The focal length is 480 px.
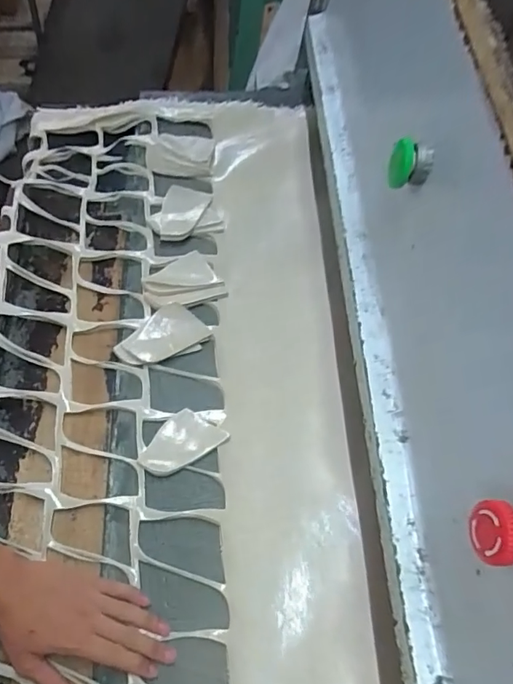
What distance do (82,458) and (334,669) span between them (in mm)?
339

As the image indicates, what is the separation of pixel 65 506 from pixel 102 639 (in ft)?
0.48

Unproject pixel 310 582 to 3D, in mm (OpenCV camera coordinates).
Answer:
(54, 245, 470)

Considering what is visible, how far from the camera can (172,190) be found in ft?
2.43

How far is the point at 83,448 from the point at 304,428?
0.26 meters

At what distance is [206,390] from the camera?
583 millimetres

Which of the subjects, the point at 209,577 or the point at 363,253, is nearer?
the point at 209,577

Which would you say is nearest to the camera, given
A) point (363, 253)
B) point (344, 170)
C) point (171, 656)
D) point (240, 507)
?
point (171, 656)

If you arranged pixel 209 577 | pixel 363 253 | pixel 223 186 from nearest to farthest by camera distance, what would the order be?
pixel 209 577 → pixel 363 253 → pixel 223 186

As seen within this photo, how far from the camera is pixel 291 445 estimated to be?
1.822 ft

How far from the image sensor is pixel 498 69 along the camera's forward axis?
40.1 cm

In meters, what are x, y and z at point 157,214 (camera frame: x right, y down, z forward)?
(-0.150, -0.176, 0.723)

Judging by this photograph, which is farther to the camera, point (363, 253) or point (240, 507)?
point (363, 253)

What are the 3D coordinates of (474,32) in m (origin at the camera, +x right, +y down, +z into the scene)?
(0.148, -0.215, 0.439)

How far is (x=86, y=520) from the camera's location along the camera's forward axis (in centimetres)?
47.5

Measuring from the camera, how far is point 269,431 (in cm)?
56.5

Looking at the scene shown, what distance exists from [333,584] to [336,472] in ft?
0.39

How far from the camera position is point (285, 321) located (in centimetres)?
63.8

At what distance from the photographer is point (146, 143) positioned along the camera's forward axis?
82.6 cm

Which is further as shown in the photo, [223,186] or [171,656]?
[223,186]

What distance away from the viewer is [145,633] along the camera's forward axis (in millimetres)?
408

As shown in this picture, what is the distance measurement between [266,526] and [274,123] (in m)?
0.66

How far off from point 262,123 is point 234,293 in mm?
350
